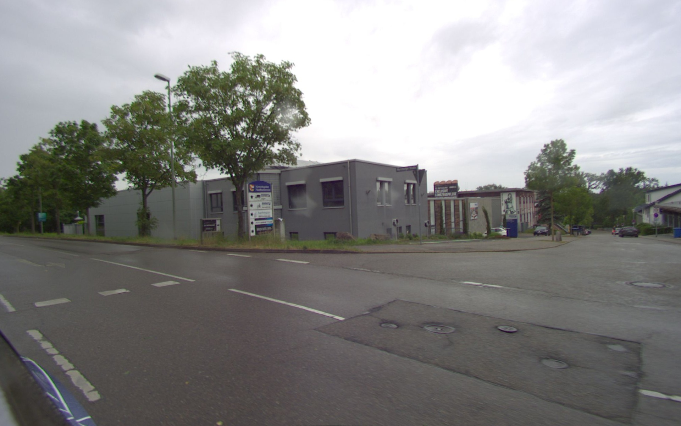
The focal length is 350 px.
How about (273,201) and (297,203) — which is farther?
(297,203)

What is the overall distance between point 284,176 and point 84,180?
15.4 metres

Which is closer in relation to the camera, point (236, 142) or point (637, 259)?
point (637, 259)

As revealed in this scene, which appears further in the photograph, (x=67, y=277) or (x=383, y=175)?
(x=383, y=175)

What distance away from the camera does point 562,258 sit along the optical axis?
10818 mm

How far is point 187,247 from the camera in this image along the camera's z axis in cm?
1637

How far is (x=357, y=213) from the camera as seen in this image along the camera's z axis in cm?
2434

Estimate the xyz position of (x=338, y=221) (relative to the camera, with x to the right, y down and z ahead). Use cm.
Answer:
(26, 68, 2525)

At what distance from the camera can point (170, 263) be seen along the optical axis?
11.3 m

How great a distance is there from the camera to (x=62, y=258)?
45.6ft

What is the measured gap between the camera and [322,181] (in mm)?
25753

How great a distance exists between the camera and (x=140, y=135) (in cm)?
2192

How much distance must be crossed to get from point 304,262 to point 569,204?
52.2 meters

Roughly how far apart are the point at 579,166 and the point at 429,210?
12.6 m

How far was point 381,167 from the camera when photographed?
27.1 metres

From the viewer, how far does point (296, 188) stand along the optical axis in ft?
90.8

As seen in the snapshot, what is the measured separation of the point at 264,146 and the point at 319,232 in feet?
36.1

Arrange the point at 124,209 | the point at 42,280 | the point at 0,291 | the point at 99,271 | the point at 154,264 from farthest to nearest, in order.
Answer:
the point at 124,209, the point at 154,264, the point at 99,271, the point at 42,280, the point at 0,291

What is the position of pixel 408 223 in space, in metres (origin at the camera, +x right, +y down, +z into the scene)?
(6.36, 1.00, 30.75)

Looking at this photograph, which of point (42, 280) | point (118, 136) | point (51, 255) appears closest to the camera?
point (42, 280)

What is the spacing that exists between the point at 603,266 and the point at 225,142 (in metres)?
13.2

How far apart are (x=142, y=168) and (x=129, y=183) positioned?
198 inches

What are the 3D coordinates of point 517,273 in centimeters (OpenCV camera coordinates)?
(416, 136, 807)
